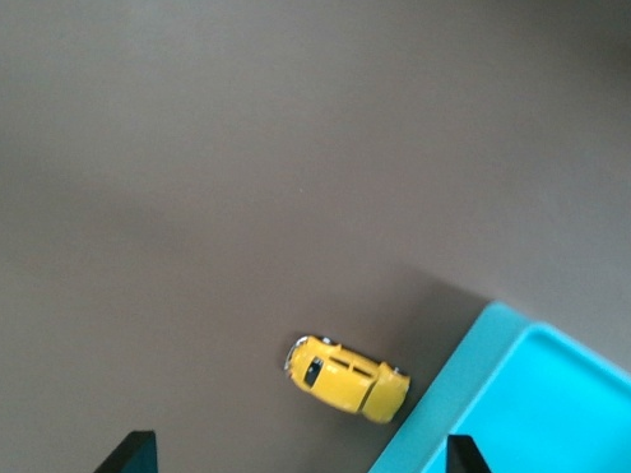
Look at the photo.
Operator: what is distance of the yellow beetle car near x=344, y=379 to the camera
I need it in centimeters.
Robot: That's 41.0 cm.
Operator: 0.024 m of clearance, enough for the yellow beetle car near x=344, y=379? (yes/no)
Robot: no
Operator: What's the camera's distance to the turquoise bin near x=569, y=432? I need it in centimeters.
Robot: Around 45.5 cm.
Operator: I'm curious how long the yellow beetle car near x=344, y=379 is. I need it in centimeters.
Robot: I'd put the yellow beetle car near x=344, y=379 at 10.7 cm.
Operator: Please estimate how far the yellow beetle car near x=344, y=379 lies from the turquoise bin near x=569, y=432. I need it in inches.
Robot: Close to 8.8 in.
